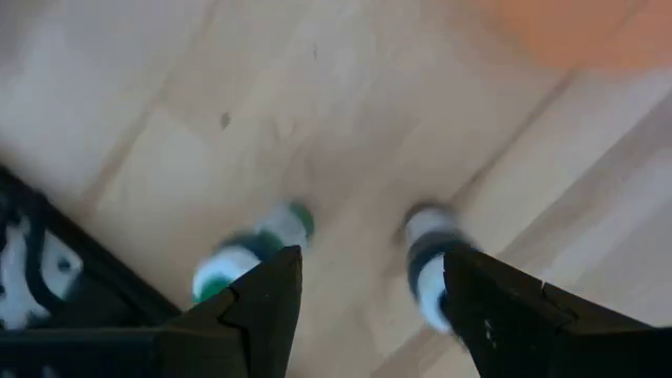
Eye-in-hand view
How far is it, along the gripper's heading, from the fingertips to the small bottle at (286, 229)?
roughly 79 mm
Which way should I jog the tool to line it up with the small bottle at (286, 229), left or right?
left
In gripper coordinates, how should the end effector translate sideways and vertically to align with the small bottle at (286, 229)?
40 mm to the left / 30 mm down
